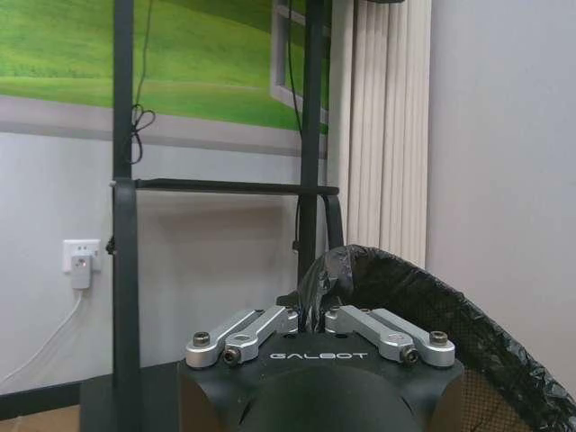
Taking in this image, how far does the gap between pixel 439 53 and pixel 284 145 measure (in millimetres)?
640

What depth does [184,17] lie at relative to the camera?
991 mm

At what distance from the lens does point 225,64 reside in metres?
1.054

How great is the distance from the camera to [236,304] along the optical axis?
3.680 ft

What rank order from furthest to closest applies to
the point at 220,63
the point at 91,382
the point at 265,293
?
the point at 265,293
the point at 220,63
the point at 91,382

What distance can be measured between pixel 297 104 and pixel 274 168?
229 millimetres

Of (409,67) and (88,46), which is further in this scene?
(409,67)

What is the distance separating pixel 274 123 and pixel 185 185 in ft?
1.648

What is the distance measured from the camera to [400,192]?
1.201 metres

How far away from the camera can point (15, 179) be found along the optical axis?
2.773 feet

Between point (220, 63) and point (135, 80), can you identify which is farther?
point (220, 63)

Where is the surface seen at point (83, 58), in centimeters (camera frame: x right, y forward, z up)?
(-51.9, 88.9, 41.4)

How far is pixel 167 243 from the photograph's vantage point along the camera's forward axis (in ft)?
3.336

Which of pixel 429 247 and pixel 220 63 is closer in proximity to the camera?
pixel 220 63

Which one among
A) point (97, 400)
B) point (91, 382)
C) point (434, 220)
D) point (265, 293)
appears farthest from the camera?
point (434, 220)

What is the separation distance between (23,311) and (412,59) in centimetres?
135.7

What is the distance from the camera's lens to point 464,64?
3.790 ft

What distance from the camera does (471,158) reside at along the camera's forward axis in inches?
45.03

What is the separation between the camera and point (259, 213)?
1.139 metres

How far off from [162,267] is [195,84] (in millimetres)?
536

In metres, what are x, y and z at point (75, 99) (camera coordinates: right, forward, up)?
(-0.538, 0.888, 0.309)

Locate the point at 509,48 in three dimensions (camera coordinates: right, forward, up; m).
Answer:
(0.649, 1.034, 0.511)

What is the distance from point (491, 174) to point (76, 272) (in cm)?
120.7
